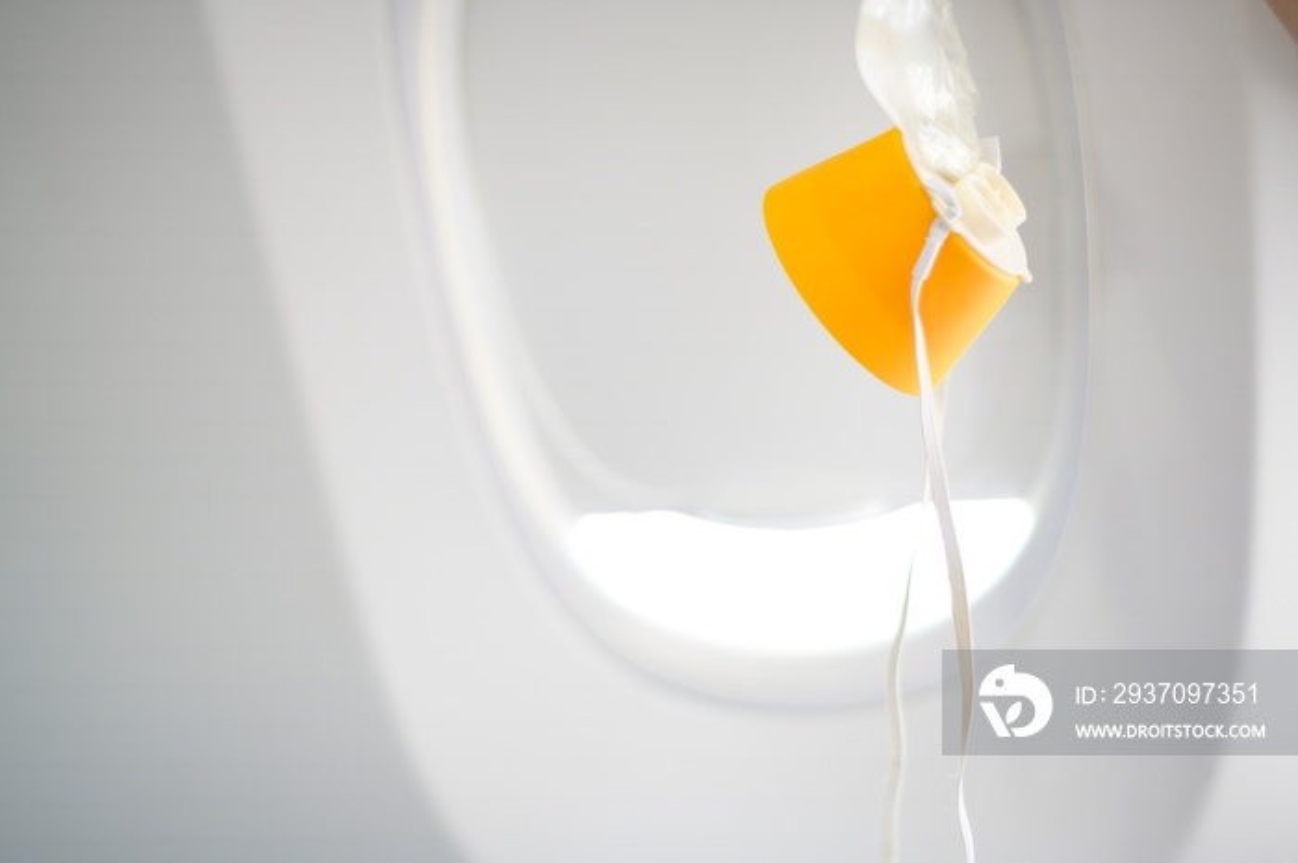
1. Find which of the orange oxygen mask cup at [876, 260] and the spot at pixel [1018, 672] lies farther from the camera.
the spot at pixel [1018, 672]
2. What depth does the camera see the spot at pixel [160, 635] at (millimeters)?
676 mm
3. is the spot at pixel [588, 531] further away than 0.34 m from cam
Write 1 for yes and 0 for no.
1
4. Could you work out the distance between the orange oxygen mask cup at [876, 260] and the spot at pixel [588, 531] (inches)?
10.4 in
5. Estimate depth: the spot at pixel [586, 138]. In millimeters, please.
715 mm
